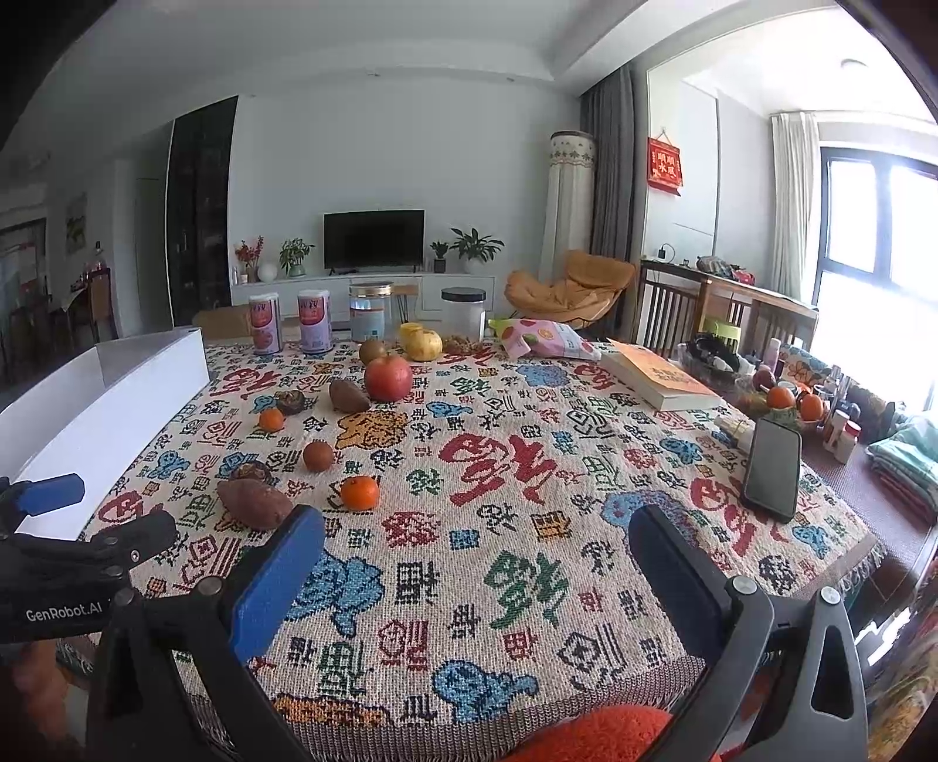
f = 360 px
- Give the position of the black phone in the camera frame (x right, y down, z forward), in mm.
= (336, 95, 301)
- Assuming the axes x right, y down, z forward, what is the location of the red apple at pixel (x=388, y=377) in mm relative to the camera?
= (-111, -35, 462)
